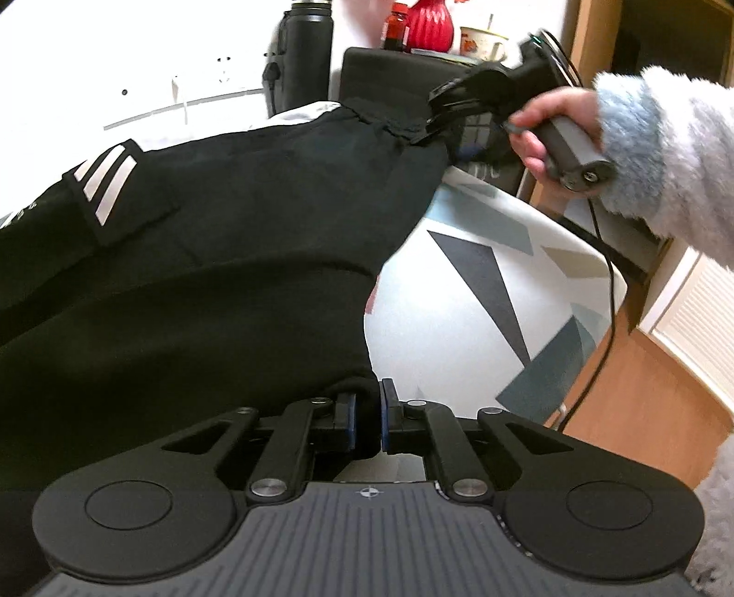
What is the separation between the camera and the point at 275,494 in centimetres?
5.7

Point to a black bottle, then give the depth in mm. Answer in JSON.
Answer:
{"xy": [304, 54], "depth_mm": 548}

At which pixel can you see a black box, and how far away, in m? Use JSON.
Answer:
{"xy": [399, 77], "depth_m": 0.586}

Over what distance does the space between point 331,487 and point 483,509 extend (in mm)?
30

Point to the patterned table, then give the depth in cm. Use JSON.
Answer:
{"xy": [483, 286], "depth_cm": 26.0}

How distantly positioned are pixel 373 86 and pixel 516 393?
0.66 metres

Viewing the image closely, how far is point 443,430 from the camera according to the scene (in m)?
0.09

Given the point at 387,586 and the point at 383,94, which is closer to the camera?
the point at 387,586

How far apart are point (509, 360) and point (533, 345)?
28 mm

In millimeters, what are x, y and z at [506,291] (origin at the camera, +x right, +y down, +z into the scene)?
(110, -6, 260)

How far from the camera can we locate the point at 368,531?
0.160 feet

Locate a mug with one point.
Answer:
[483,43]

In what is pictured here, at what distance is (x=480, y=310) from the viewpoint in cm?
24.0

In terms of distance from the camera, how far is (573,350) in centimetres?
22.5

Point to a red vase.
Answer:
(429, 21)

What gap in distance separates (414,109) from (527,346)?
54.8 centimetres

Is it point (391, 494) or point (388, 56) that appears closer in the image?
point (391, 494)

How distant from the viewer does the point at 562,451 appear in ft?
0.23

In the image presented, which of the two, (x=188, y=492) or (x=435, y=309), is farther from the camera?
(x=435, y=309)

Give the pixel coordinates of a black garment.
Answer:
(205, 276)

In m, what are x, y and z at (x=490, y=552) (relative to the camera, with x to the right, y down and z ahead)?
(0.019, 0.040, 0.041)

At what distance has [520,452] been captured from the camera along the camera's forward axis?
0.229 feet

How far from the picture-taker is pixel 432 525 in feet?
0.16
